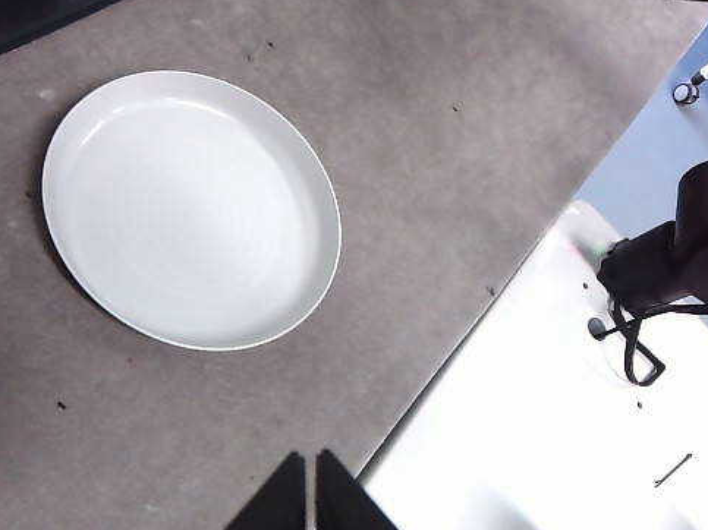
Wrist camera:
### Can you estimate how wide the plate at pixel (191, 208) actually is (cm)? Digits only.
18.8

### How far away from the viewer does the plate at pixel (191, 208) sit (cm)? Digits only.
42.1

